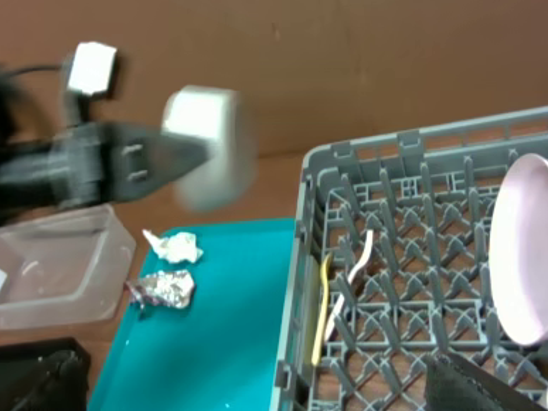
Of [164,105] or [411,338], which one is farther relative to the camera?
[164,105]

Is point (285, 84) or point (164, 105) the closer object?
point (285, 84)

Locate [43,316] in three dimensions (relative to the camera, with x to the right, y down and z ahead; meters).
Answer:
(-0.388, 0.187, 0.751)

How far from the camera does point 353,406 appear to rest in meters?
0.528

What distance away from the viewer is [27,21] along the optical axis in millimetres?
742

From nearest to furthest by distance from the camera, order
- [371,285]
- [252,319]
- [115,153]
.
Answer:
1. [115,153]
2. [371,285]
3. [252,319]

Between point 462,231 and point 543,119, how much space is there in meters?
0.173

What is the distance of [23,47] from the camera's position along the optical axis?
78.8 cm

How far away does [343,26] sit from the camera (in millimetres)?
648

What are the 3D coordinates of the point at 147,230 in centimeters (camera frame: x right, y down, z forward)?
(-24.2, 4.8, 87.3)

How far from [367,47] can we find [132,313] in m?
0.548

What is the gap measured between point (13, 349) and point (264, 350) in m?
0.459

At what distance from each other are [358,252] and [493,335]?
0.200 metres

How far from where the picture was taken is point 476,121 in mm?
611

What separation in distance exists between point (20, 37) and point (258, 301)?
60.3 centimetres

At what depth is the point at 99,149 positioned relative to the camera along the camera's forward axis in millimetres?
353

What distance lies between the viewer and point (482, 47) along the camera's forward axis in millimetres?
637

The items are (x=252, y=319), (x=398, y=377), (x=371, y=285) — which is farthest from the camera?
(x=252, y=319)

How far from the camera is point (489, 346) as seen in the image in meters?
0.510

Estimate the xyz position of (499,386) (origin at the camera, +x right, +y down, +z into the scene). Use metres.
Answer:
(0.037, 0.030, 0.077)

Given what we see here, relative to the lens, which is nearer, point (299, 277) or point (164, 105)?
point (299, 277)

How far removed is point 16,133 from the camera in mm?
377

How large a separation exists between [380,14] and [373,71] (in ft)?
0.298
